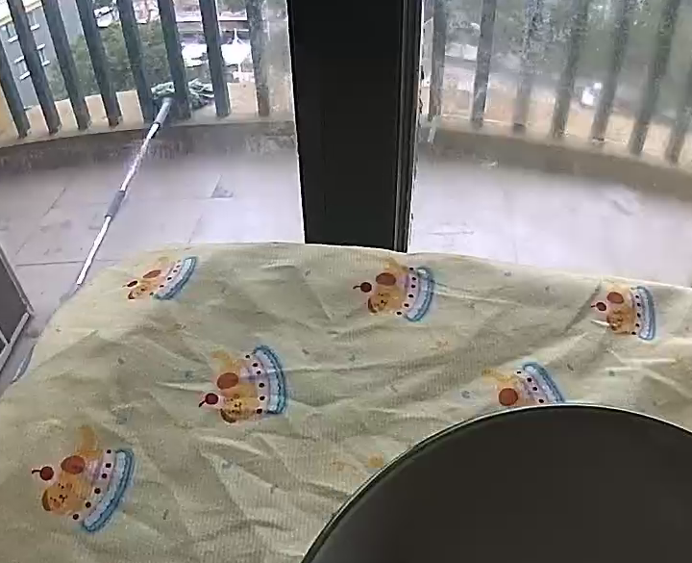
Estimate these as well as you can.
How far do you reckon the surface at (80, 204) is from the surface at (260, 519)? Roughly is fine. 176 cm
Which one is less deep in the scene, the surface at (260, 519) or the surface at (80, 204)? the surface at (260, 519)
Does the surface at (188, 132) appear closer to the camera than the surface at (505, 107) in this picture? no
